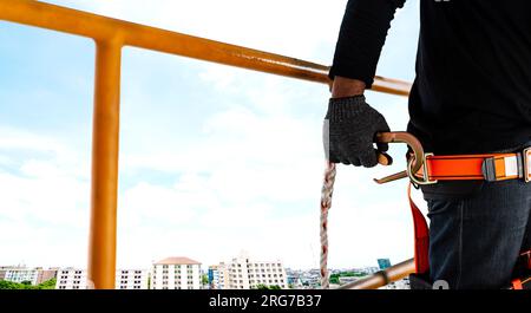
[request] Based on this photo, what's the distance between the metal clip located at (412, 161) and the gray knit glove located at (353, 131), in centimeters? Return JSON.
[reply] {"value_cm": 10.1}
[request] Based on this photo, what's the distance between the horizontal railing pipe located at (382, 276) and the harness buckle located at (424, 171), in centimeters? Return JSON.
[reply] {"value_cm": 45.3}
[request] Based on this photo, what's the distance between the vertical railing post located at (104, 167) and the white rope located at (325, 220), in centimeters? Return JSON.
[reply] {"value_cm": 37.2}
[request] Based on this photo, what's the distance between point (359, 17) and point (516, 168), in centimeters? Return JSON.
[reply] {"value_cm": 32.9}
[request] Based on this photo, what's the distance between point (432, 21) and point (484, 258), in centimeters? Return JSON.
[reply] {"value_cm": 36.8}
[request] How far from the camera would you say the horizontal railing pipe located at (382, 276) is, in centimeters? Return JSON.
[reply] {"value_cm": 156.9}
